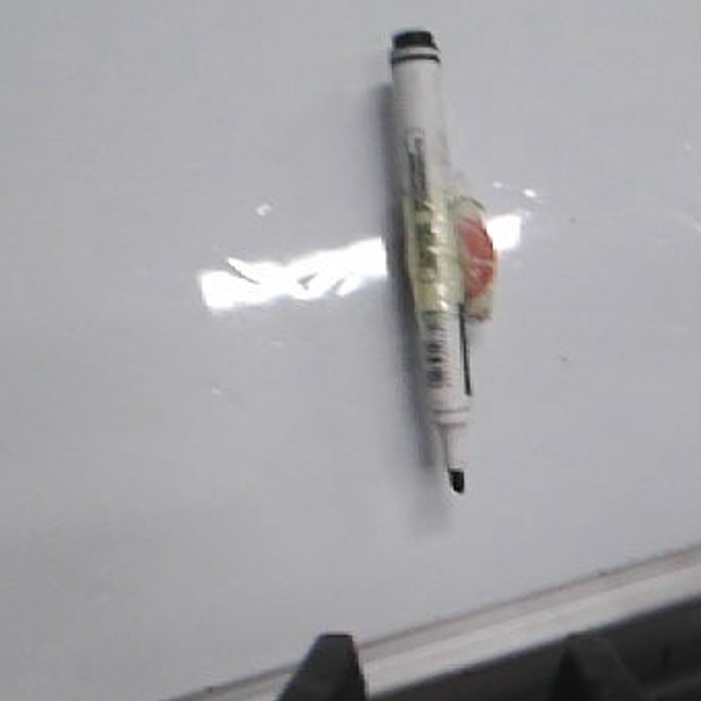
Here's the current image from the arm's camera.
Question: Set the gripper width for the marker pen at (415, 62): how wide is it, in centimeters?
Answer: That'd be about 1.6 cm.

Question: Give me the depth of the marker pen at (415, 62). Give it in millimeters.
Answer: 296 mm.

